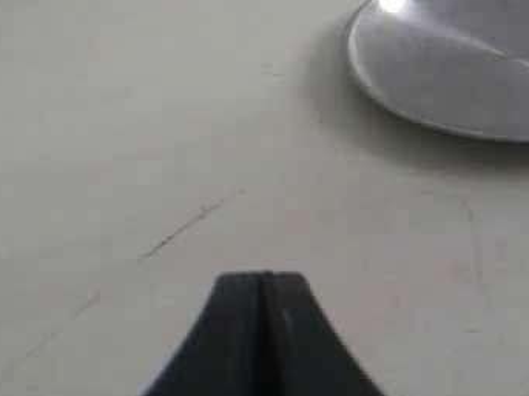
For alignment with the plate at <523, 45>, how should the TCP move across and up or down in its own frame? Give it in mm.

Go 162 millimetres right and 46 millimetres down.

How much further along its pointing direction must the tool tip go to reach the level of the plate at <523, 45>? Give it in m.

0.36 metres more.

